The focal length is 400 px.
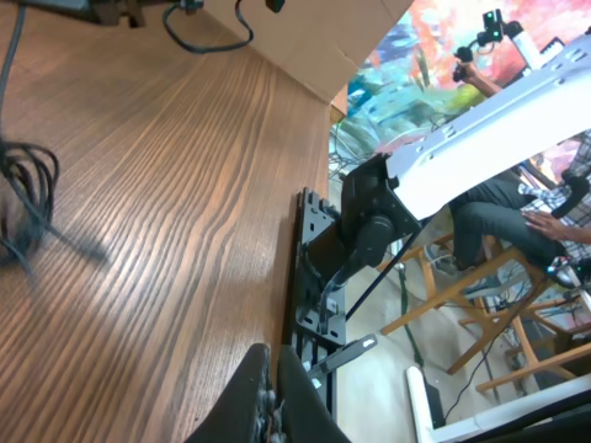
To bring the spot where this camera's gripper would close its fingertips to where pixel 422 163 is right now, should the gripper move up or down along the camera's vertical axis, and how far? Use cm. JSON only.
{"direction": "up", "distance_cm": 8.7}

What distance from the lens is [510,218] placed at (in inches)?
55.76

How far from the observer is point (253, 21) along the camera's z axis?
31.25 inches

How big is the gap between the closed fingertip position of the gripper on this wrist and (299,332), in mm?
323

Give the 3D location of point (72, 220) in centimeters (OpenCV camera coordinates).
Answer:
(-19.6, -0.1, 34.0)

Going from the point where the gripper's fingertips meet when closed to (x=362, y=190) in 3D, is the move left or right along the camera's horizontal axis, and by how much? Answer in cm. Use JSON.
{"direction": "right", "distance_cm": 7.1}

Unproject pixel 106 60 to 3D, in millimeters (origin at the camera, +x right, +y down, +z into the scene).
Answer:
(-243, -207, 501)

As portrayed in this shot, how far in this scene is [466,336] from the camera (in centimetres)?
244.4

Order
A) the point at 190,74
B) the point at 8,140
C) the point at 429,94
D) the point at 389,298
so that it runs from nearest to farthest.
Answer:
the point at 8,140, the point at 190,74, the point at 389,298, the point at 429,94

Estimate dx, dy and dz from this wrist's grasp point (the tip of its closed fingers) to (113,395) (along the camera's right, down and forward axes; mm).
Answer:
(-125, 92, 185)

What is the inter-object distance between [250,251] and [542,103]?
30.9 cm

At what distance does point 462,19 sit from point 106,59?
83.92 inches

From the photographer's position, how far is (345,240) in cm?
42.4

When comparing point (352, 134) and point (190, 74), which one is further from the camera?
point (352, 134)

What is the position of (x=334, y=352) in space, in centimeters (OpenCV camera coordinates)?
(4.0, 13.5, 41.2)

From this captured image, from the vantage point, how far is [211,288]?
392 mm

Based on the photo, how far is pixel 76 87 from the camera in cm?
43.9

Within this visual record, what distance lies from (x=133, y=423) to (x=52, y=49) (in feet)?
1.386

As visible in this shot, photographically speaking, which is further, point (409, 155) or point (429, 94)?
point (429, 94)

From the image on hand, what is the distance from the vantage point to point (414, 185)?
14.76 inches

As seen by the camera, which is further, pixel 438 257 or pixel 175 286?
pixel 438 257

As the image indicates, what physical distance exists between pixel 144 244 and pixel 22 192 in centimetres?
11.0

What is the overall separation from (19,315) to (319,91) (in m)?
0.757

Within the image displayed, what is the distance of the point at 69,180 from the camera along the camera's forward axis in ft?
1.187

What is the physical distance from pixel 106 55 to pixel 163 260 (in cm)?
30.8

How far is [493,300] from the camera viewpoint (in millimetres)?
1920

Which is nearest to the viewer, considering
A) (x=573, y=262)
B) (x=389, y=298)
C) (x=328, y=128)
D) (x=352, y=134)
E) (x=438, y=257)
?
(x=328, y=128)
